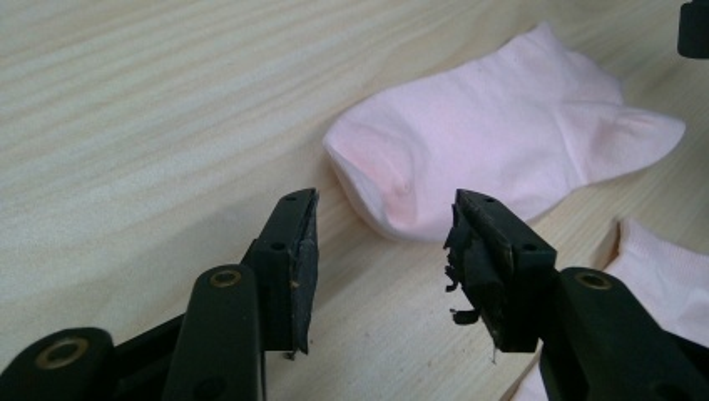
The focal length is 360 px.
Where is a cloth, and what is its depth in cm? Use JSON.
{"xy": [515, 129], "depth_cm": 17.3}
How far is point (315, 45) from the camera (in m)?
0.157
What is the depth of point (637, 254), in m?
0.171
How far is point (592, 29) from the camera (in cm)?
22.3
